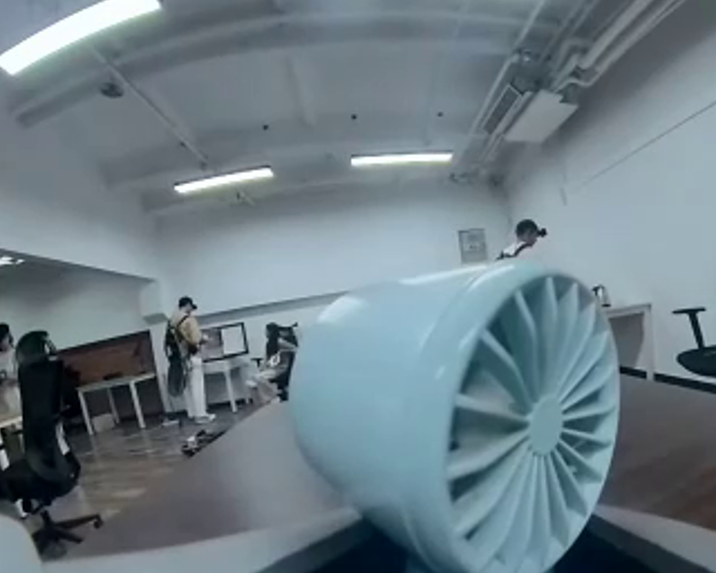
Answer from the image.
real distance the spot at pixel x=553, y=137 to the spot at pixel x=475, y=231	2.12 m
Euclidean the spot at pixel x=222, y=446–the spot at pixel x=370, y=157	4.04 m
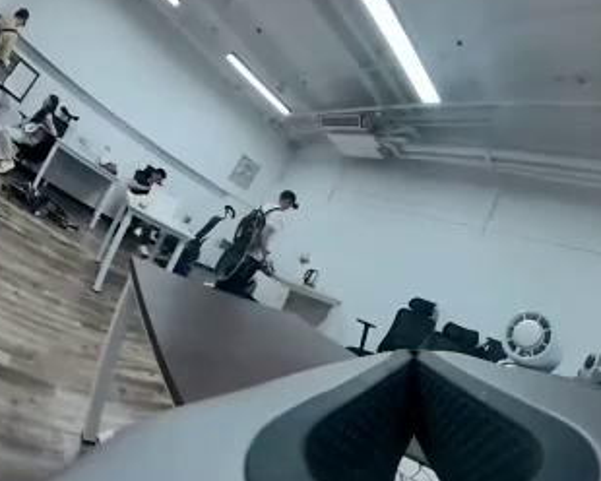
real distance the spot at pixel x=526, y=284 to the spot at pixel x=442, y=258	0.99 m
Euclidean the spot at pixel x=287, y=84–the spot at pixel x=423, y=41	2.50 m
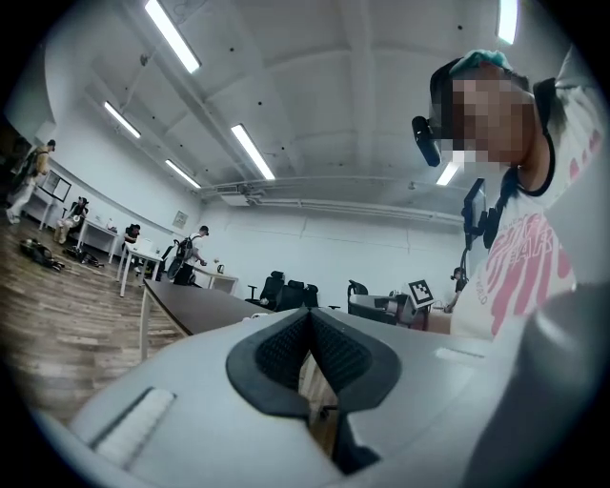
real distance the spot at pixel x=381, y=142 to the spot at pixel x=212, y=267	5.48 m
Euclidean the spot at pixel x=385, y=210–the spot at pixel x=193, y=231	6.54 m
